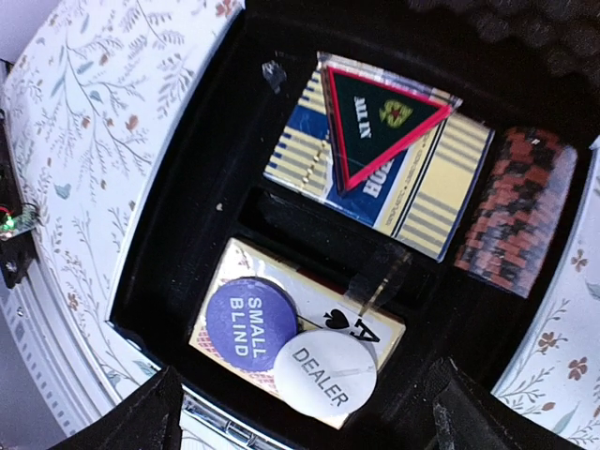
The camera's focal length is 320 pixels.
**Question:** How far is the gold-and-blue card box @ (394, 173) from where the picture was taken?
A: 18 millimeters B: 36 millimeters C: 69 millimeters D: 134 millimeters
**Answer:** D

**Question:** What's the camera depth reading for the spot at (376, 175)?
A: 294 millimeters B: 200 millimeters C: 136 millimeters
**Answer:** C

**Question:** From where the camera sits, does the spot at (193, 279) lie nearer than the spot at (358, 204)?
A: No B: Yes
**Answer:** A

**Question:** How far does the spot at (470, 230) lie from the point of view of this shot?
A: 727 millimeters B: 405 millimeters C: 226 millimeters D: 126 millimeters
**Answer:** D

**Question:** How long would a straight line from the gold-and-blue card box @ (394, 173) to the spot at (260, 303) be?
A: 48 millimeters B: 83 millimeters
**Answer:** B

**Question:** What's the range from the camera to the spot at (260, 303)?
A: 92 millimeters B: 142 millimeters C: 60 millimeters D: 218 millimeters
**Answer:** B

